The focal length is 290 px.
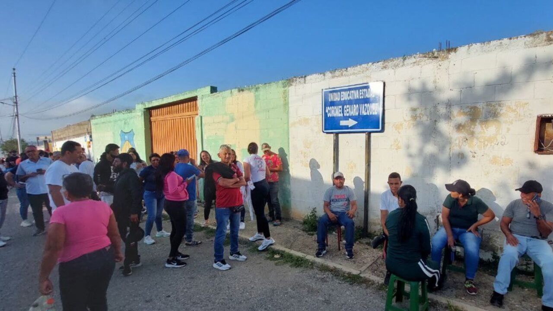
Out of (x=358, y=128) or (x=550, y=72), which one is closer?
(x=550, y=72)

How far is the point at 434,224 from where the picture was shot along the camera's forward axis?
4473 mm

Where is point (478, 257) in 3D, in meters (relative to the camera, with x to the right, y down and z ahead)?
(2.55, 1.28, 3.69)

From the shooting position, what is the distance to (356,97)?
519cm

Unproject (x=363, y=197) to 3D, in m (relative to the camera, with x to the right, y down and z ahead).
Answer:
(1.58, 0.75, 5.27)

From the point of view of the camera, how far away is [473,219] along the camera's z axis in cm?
364

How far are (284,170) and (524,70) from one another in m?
4.40

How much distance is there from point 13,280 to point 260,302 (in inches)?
142

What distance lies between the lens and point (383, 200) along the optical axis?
420 centimetres

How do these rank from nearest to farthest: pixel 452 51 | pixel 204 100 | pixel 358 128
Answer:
pixel 452 51 < pixel 358 128 < pixel 204 100

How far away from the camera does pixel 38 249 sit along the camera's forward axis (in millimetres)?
5301

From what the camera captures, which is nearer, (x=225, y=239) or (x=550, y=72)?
(x=550, y=72)

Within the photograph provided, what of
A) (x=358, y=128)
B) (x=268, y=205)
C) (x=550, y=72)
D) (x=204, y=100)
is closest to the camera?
(x=550, y=72)

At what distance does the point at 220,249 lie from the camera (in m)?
4.19

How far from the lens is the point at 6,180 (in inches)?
243

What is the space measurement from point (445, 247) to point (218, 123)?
6.18 metres

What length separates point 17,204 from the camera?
389 inches

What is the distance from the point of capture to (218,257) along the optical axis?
422 centimetres

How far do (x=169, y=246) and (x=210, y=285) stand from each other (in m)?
1.82

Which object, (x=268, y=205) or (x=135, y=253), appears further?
(x=268, y=205)

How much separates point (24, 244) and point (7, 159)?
5.47 meters

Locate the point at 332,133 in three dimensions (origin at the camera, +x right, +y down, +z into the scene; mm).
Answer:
(1084, -428, 5625)

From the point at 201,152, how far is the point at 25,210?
4445mm
